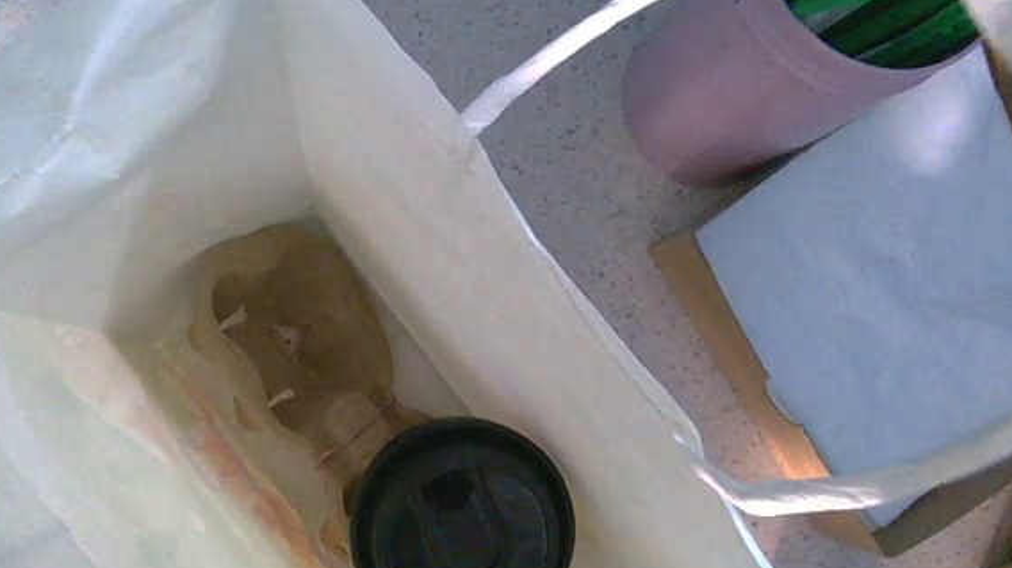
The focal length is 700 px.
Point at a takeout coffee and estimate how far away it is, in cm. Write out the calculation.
Position in the image: (462, 527)
Edges: (350, 531), (574, 531)
Apparent size = 574 − 350 = 224 px
Actual size ≈ 8.5 cm
Depth = focal length × actual size ÷ apparent size = 700 × 8.5 ÷ 224 = 26.6 cm
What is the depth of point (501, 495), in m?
0.264
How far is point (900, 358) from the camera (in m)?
0.401
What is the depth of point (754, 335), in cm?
39.2
